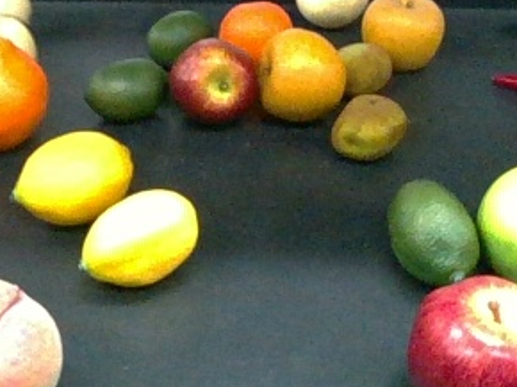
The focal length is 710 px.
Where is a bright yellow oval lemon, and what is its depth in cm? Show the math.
Location: (73, 177)
Edges: (50, 224), (102, 132)
Size in the image = sqrt((102 - 50)**2 + (224 - 132)**2) = 106 px
Actual size ~ 8.4 cm
Distance from the camera = focal length * actual size / size in the image = 710 * 8.4 / 106 = 56.3 cm
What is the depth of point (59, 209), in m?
0.522
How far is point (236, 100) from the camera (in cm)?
66.0
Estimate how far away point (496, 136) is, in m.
0.662
